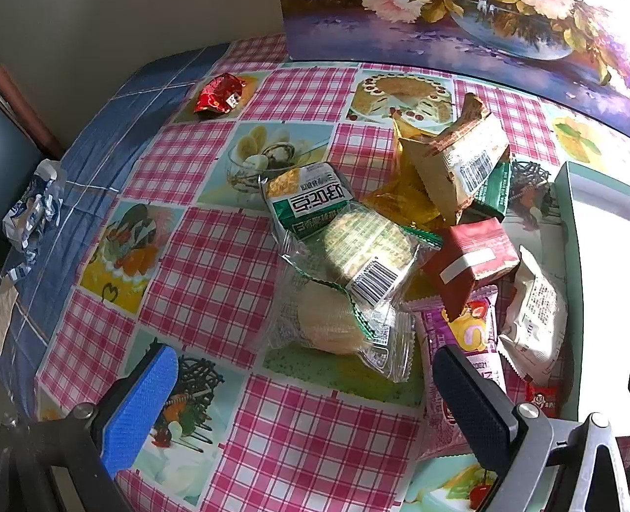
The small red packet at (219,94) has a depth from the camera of 0.32 m.
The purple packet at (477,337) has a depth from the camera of 0.15 m.
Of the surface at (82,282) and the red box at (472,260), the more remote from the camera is the surface at (82,282).
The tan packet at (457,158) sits 0.17 m from the camera.
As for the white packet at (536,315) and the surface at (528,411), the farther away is the white packet at (536,315).
